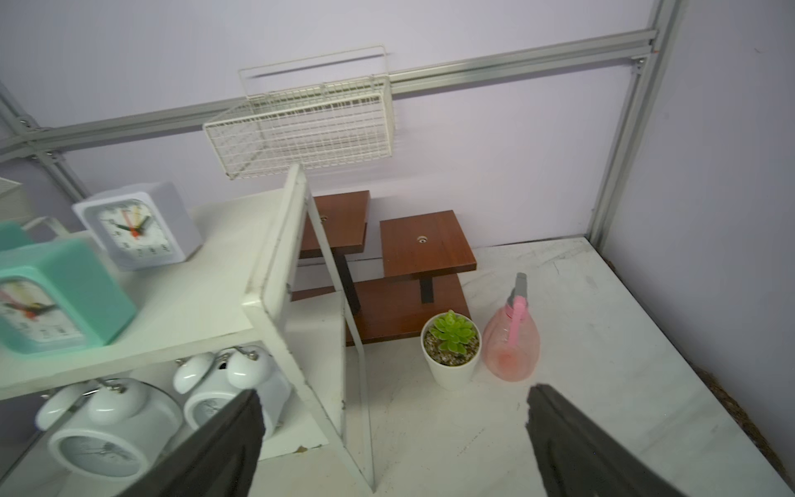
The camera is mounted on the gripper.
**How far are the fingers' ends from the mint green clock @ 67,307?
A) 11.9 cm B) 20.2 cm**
B

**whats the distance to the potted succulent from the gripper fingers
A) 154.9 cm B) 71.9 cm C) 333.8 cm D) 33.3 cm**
D

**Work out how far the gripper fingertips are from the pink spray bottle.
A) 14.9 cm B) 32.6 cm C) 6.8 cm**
B

